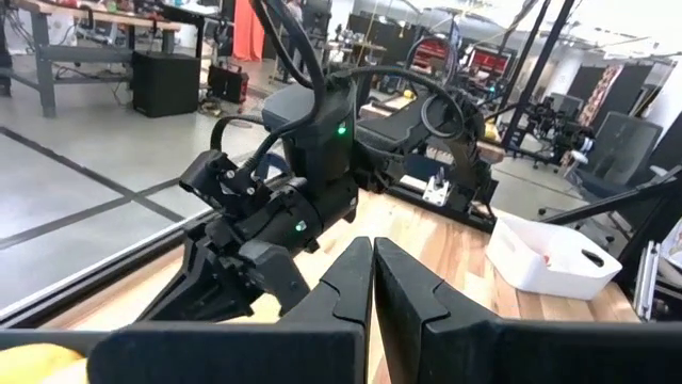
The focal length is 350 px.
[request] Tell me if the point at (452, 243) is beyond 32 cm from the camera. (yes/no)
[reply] yes
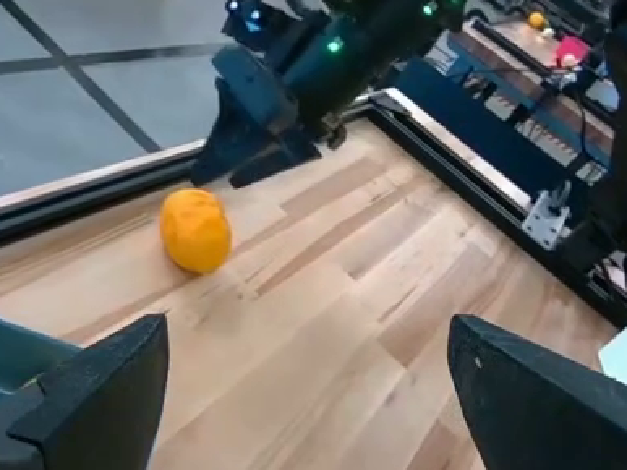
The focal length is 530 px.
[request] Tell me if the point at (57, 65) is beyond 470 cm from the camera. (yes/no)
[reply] no
